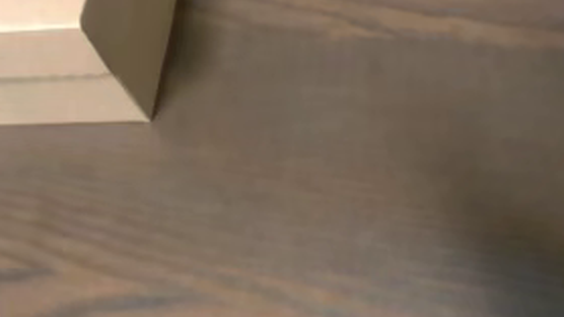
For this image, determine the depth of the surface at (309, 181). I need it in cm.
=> Roughly 37.4 cm from the viewpoint.
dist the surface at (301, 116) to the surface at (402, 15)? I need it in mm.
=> Best guess: 95 mm.
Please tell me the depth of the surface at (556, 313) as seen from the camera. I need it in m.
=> Roughly 0.316 m.
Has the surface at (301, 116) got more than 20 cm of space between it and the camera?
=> yes
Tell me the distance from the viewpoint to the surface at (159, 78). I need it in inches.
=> I'd estimate 16.7 in.
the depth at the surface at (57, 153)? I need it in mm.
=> Approximately 416 mm.
